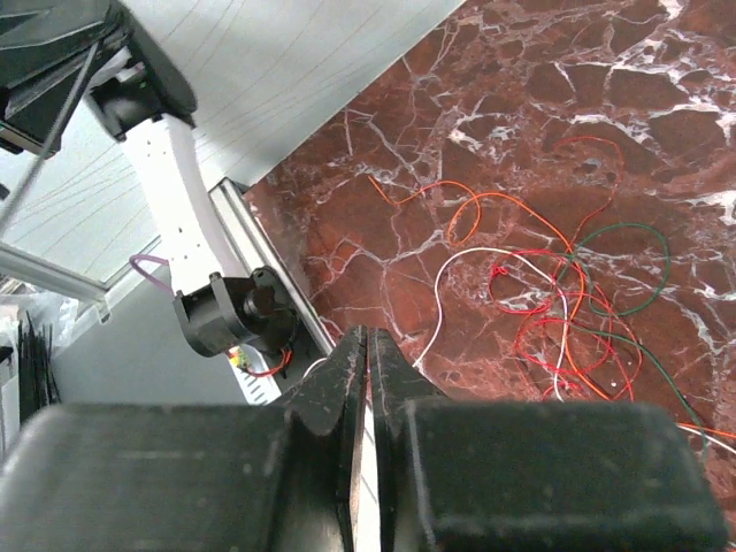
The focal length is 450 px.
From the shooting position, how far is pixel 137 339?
0.681 metres

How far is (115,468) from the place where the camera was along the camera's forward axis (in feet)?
0.101

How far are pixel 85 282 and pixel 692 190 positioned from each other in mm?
837

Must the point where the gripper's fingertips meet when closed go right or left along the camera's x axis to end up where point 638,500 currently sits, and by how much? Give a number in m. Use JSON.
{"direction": "right", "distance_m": 0.023}

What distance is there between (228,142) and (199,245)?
0.303m

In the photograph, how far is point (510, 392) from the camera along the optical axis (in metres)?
0.445

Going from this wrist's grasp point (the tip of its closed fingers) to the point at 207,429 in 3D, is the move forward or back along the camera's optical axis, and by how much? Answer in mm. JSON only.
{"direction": "back", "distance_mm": 116}

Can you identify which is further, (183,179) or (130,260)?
(130,260)

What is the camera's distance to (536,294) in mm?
471

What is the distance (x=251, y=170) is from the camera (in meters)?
0.747

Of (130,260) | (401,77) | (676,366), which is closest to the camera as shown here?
(676,366)

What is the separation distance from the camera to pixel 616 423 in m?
0.033

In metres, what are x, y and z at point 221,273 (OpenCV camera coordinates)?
(-0.151, -0.007, 0.455)

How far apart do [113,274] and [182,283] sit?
0.373 metres

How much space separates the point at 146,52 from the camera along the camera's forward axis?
0.435 meters

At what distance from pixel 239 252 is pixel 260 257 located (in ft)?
0.139

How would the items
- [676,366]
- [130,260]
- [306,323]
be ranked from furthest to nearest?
1. [130,260]
2. [306,323]
3. [676,366]

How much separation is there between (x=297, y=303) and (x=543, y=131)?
0.371 m

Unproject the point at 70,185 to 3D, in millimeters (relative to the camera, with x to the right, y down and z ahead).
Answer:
(-414, -130, 615)

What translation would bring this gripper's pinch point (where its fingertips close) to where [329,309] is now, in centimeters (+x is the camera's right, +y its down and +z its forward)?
(-4.7, 2.0, 41.9)

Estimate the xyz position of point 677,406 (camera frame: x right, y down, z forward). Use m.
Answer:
(0.266, 0.110, 0.386)

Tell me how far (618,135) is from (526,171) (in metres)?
0.104

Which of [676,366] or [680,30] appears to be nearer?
[676,366]

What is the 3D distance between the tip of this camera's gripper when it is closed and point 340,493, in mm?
92

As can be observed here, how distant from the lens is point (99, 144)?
593mm

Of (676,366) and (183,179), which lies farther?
(183,179)

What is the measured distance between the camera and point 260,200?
27.24 inches
